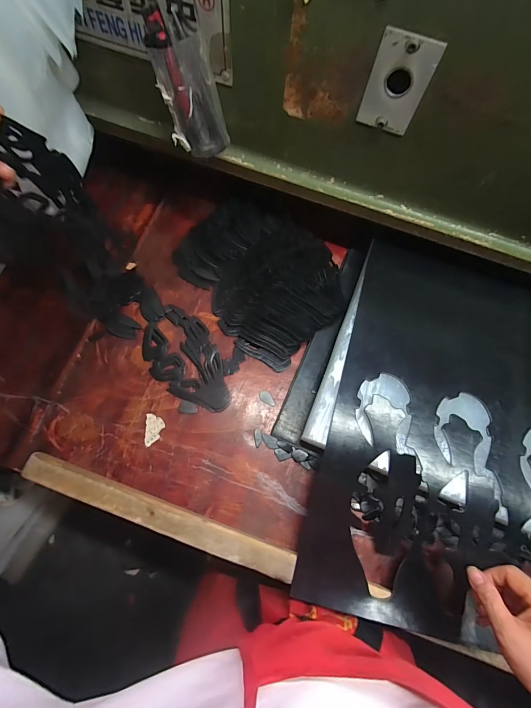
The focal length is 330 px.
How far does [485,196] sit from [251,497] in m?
0.506

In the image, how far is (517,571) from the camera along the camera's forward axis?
335 mm

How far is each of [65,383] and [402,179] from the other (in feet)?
1.853

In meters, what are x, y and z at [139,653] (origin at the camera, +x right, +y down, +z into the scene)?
(-0.416, 0.990, 1.078)

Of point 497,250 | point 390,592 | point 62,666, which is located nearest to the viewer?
point 390,592

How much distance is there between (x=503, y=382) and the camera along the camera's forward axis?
46.4 centimetres

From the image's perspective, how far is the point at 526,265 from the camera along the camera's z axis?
1.533 ft

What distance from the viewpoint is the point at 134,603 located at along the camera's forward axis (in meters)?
1.148

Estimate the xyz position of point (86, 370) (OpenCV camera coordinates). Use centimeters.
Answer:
(-27.2, 2.5, 49.6)

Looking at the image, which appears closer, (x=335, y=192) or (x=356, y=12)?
(x=356, y=12)

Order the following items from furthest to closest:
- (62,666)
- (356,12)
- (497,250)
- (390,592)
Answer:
1. (62,666)
2. (497,250)
3. (390,592)
4. (356,12)

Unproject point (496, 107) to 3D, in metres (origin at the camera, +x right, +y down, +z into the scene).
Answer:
(0.239, -0.256, 0.338)

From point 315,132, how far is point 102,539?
4.600 ft

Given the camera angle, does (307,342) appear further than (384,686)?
Yes

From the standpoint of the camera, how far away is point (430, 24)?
0.981 feet

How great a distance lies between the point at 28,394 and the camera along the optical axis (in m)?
0.479

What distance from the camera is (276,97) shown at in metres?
0.403

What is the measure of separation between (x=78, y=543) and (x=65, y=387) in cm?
101.0

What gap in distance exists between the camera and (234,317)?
517 mm

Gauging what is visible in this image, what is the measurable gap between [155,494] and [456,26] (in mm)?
602

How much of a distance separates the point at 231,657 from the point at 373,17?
0.561 meters

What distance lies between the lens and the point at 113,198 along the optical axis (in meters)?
0.614

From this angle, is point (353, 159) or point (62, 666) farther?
point (62, 666)
